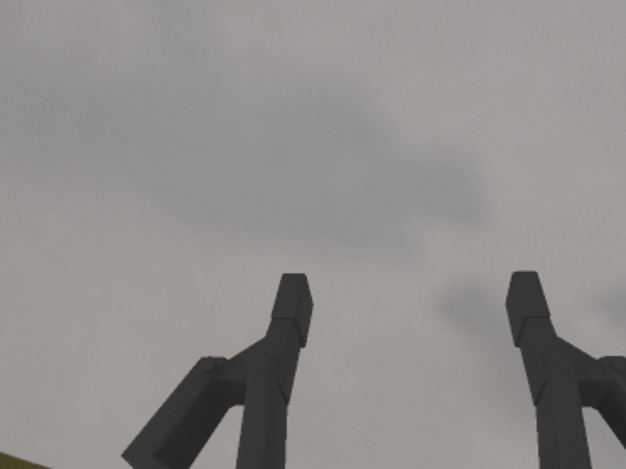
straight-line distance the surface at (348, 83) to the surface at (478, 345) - 0.129 meters
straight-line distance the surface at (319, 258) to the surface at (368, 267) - 0.023 meters
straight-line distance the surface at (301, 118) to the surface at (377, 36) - 0.050 meters
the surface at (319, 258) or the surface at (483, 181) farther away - The surface at (319, 258)
